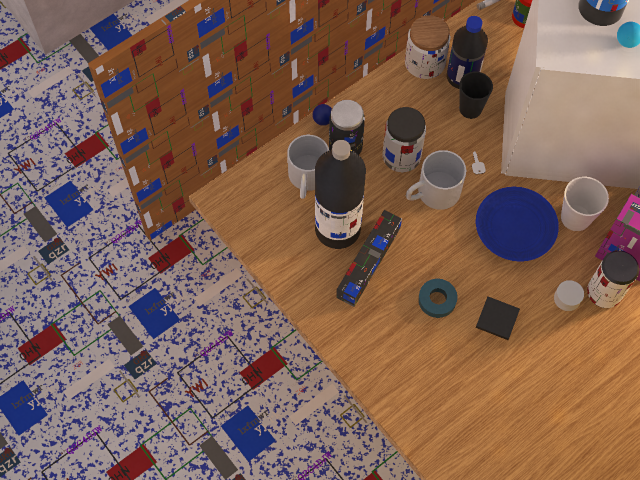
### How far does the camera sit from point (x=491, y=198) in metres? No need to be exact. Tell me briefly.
2.1 m or so.

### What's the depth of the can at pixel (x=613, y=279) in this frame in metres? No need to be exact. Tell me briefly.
It's 1.9 m away.

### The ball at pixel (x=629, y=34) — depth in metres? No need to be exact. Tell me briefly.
It's roughly 1.8 m from the lens.

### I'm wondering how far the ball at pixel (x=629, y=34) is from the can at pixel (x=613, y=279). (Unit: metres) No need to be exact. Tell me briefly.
It comes to 0.4 m.

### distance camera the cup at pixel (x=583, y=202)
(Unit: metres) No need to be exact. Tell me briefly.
It's 2.1 m away.

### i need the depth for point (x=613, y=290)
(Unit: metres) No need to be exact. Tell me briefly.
1.9 m from the camera.

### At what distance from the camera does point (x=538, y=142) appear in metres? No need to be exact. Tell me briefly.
Somewhere near 2.0 m.

